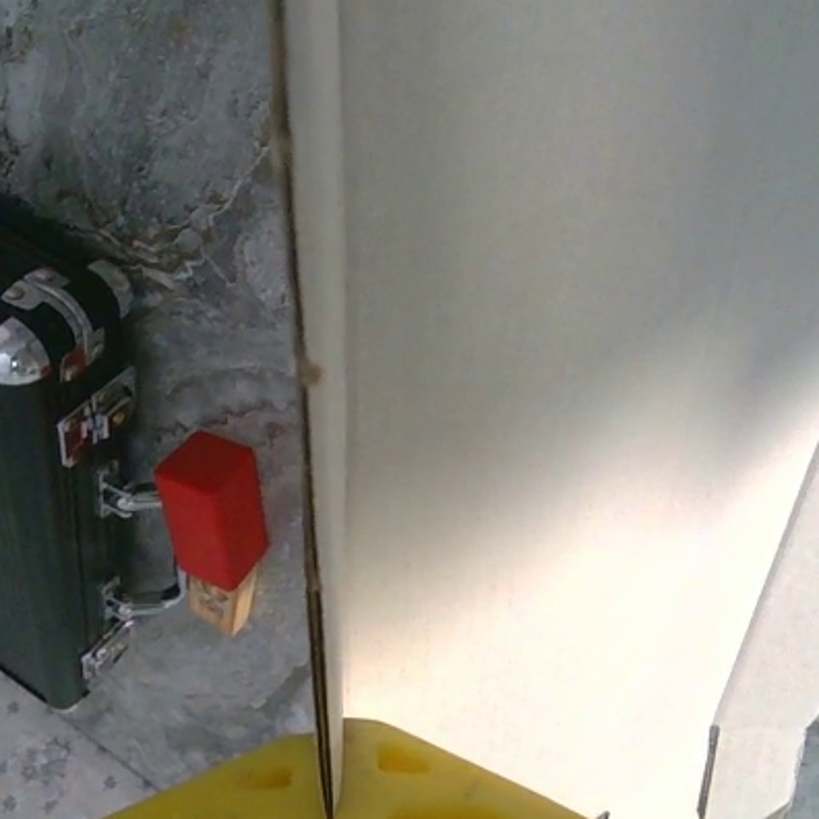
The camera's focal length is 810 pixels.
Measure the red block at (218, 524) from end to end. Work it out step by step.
Actual span: about 7.0 cm
Opposite edges: (196, 434), (235, 590)
Span in pixels = sqrt((235 - 196)^2 + (590 - 434)^2) = 161 px
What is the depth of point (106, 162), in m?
0.270
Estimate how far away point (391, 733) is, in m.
0.088
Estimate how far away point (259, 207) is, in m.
0.247
